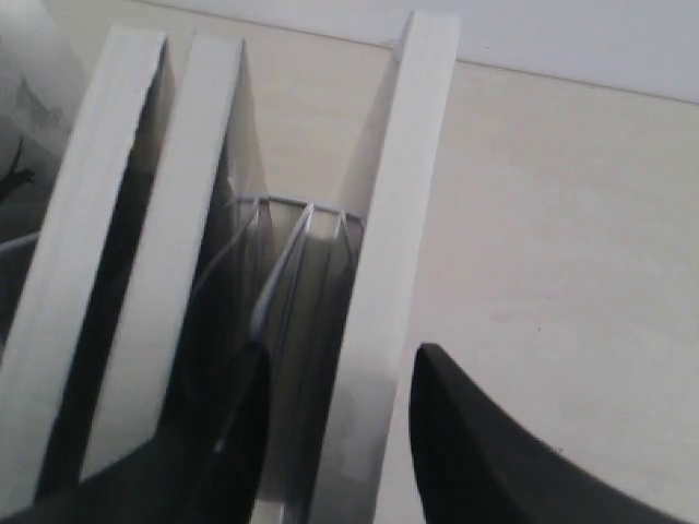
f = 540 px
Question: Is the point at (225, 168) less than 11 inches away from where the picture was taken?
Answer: yes

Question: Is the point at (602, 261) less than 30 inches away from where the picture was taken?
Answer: yes

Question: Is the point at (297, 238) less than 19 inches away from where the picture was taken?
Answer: yes

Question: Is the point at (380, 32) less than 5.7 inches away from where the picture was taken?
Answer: no

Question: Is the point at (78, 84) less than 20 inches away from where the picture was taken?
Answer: yes

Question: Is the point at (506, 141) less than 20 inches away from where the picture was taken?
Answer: yes

